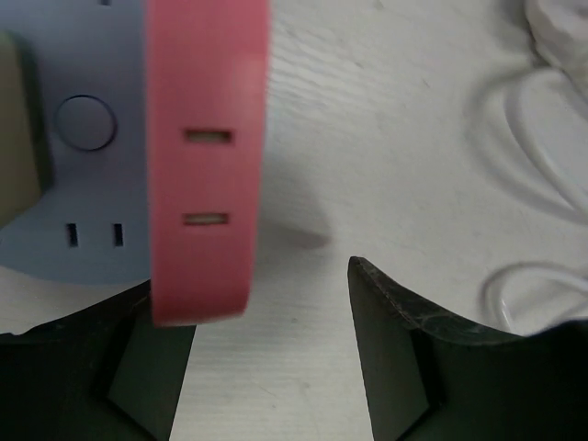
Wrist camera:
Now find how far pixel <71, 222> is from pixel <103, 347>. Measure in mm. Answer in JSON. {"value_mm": 67}
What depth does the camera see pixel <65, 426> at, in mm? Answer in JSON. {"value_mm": 65}
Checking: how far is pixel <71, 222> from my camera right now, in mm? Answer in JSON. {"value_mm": 122}
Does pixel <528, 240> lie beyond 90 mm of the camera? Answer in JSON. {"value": true}
